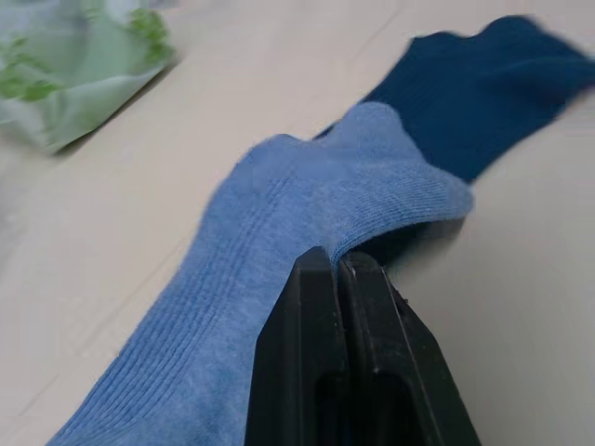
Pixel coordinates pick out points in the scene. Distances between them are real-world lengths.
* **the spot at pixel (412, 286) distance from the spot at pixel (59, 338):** 6 in
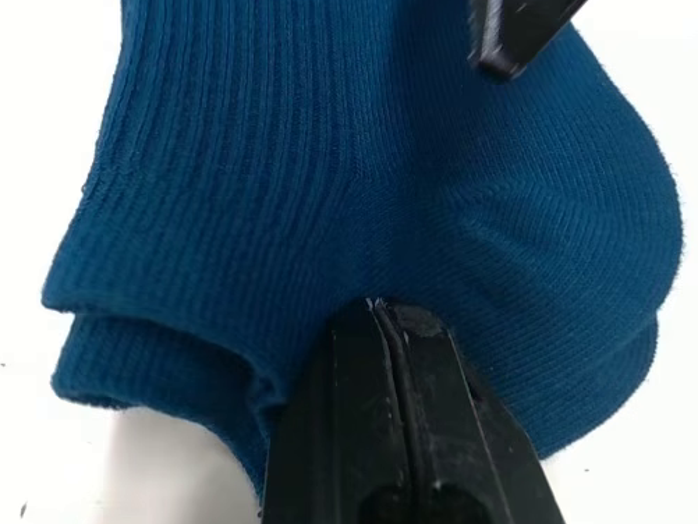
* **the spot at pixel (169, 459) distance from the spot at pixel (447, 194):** 3 in
